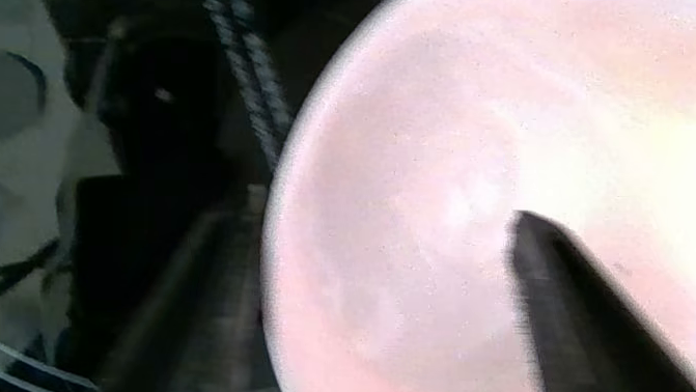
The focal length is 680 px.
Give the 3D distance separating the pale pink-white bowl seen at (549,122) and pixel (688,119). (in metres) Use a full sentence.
The vector from the pale pink-white bowl seen at (549,122) to pixel (688,119) has a length of 0.033 m.

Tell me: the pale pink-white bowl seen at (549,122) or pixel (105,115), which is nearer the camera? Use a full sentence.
Between the pale pink-white bowl seen at (549,122) and pixel (105,115), the one that comes first in depth is pixel (105,115).

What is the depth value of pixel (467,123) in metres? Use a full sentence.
Pixel (467,123) lies at roughly 0.164 m from the camera.

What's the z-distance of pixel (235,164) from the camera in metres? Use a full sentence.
The camera depth at pixel (235,164) is 0.150 m.

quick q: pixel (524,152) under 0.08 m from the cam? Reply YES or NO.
NO

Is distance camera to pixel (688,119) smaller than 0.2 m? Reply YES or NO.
YES

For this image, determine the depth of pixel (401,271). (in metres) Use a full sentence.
Along the camera's viewing axis, pixel (401,271) is 0.167 m out.

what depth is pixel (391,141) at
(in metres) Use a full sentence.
The estimated depth of pixel (391,141) from the camera is 0.163 m.

